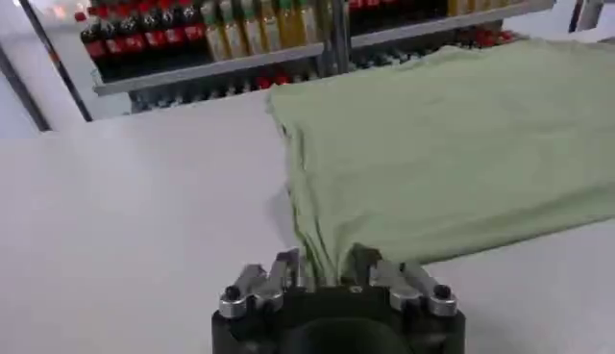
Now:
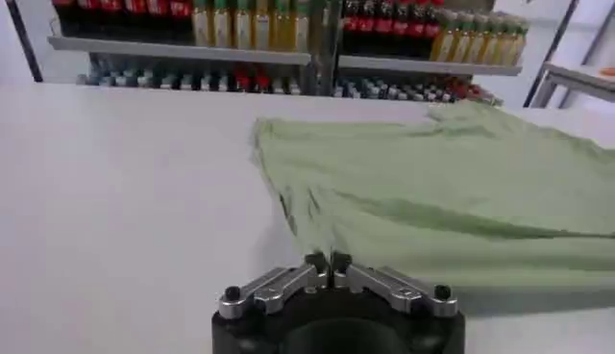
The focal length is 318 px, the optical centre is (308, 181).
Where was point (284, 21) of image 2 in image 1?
[291, 17]
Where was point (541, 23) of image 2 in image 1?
out of view
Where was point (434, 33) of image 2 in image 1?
out of view
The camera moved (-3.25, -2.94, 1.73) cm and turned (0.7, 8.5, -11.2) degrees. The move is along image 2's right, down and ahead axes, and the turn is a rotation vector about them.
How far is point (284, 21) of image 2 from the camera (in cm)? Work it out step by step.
Match in image 1: (291, 17)
Lens distortion: small
Corrected for the turn = (291, 17) rotated by (-0.7, -8.5, 11.2) degrees = (276, 15)
Shift in x = 276 - 284 = -8 px, too small to triangulate
Depth ≈ 118.0 cm
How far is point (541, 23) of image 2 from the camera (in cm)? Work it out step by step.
Match in image 1: out of view, so can't triangulate
Depth ≈ 201.4 cm
